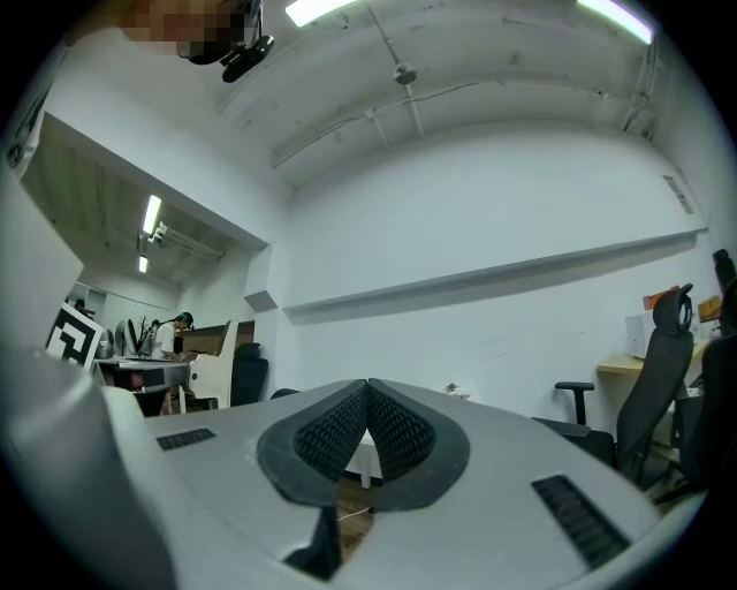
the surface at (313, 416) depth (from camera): 64mm
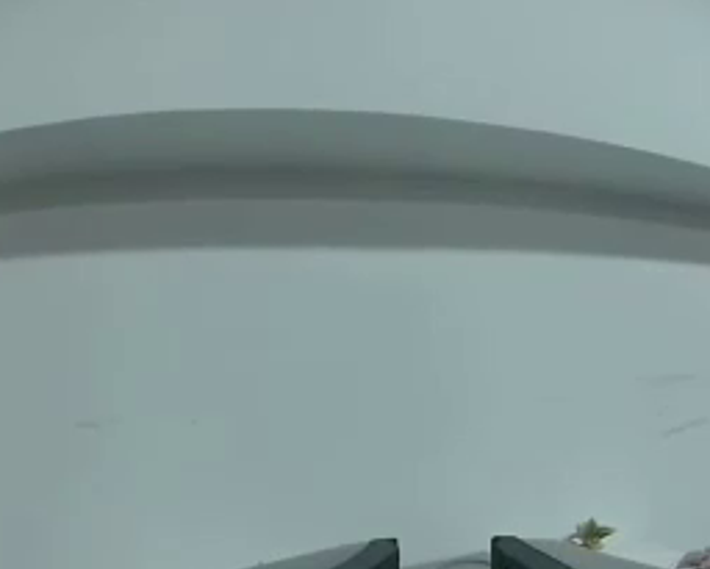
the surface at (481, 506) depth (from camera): 583mm
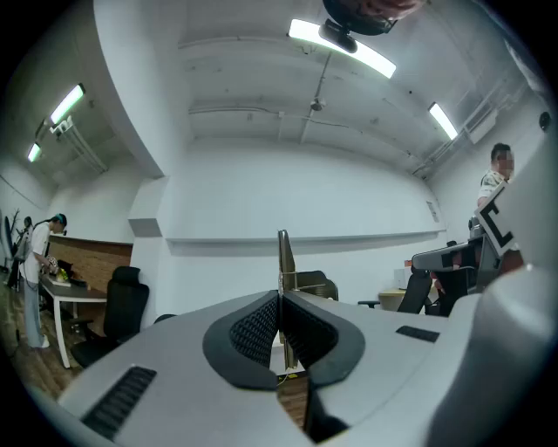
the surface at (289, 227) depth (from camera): 1324mm
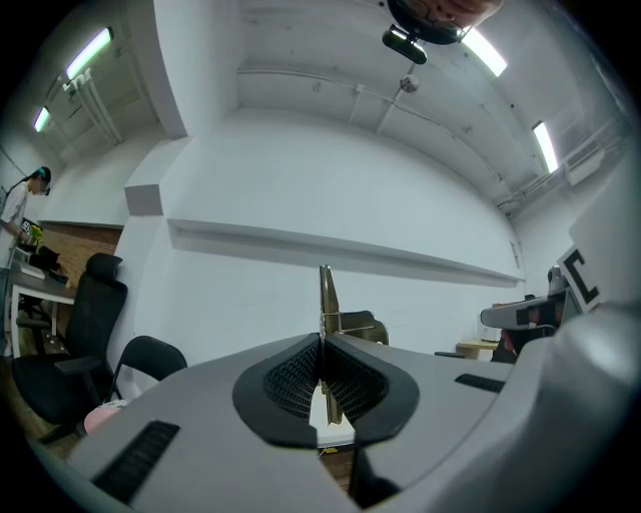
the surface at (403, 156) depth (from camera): 1445mm
